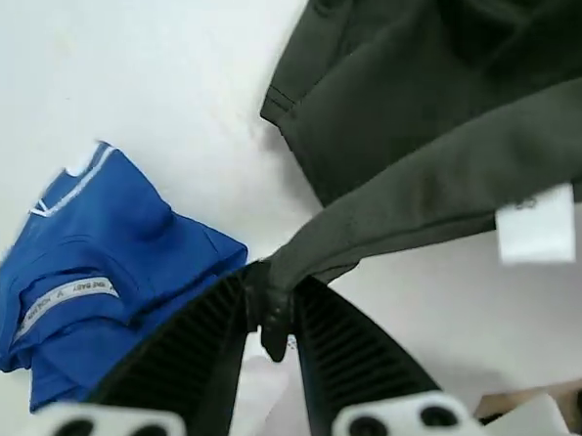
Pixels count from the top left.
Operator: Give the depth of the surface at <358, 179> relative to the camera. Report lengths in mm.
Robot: Approx. 265 mm.
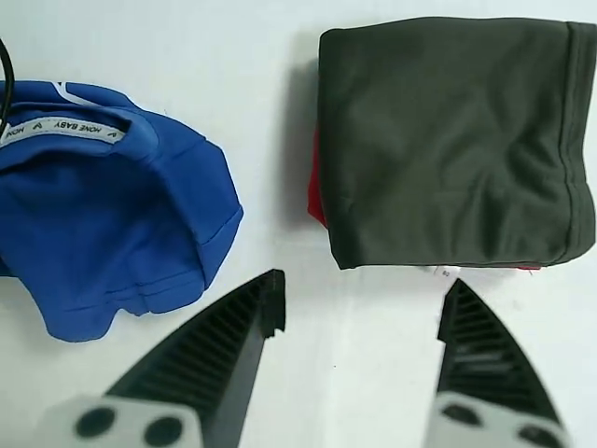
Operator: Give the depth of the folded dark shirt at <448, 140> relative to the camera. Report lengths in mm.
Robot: Approx. 252 mm.
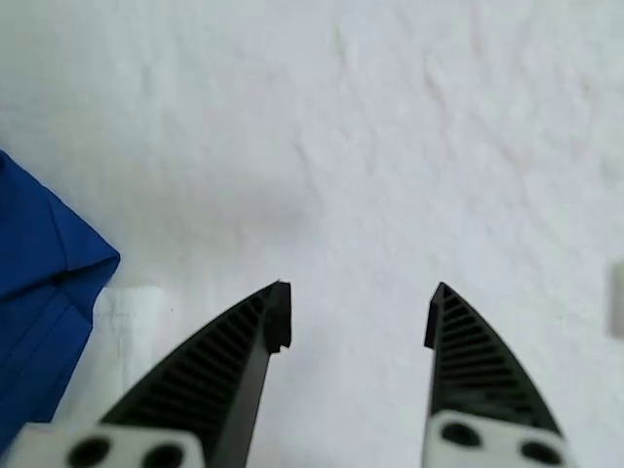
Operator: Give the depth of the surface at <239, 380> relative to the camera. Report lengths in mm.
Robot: Approx. 94 mm.
